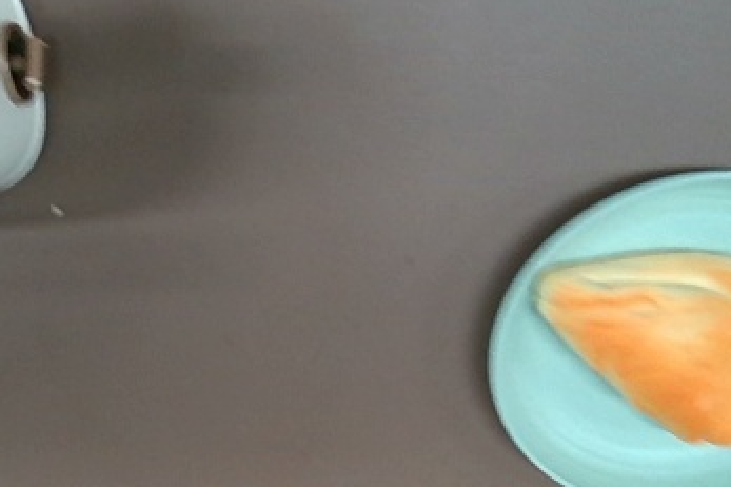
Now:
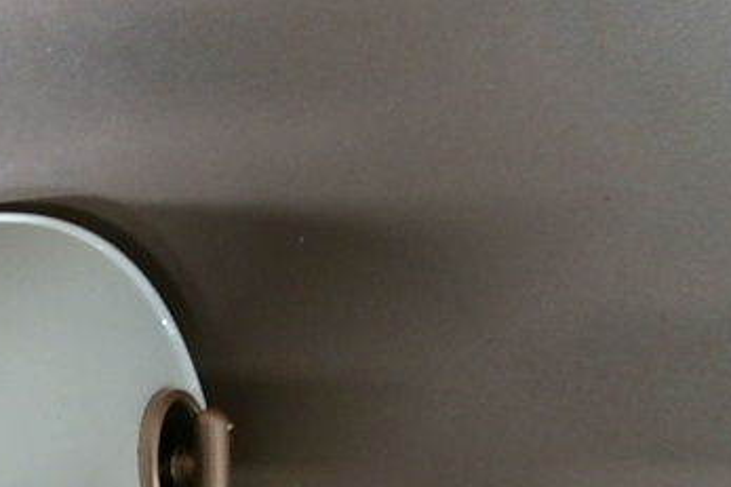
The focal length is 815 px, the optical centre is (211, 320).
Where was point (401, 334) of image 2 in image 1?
[145, 14]
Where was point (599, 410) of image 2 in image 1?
[241, 54]
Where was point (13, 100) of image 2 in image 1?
out of view
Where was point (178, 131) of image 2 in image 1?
out of view
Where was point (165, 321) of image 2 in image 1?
out of view
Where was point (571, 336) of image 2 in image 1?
[226, 12]
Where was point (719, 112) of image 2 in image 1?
out of view
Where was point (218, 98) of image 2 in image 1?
out of view
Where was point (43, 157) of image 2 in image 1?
out of view
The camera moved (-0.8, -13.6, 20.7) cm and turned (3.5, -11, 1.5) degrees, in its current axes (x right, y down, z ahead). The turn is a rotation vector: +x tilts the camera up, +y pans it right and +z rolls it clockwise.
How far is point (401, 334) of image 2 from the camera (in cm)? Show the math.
Same point in image 1: (145, 14)
Lens distortion: small
Without the rotation = (145, 14) rotated by (-3.5, 11, -1.5) degrees = (295, 69)
Disparity in y = 69 - 334 = -265 px
Pixels from centre = 69 - 320 = -251 px
Depth = (focal length * move down - pixels from centre * move ahead) / disparity = (815 * (-13.6) - (-251) * 20.7) / (-265) = (-11084 - (-5195.7)) / (-265) = -5888.3 / (-265) = 22.2 cm
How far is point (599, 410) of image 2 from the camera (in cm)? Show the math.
Same point in image 1: (241, 54)
Lens distortion: small
Without the rotation = (241, 54) rotated by (-3.5, 11, -1.5) degrees = (392, 100)
Disparity in y = 100 - 410 = -310 px
Pixels from centre = 100 - 320 = -220 px
Depth = (focal length * move down - pixels from centre * move ahead) / disparity = (815 * (-13.6) - (-220) * 20.7) / (-310) = (-11084 - (-4554)) / (-310) = -6530 / (-310) = 21.1 cm
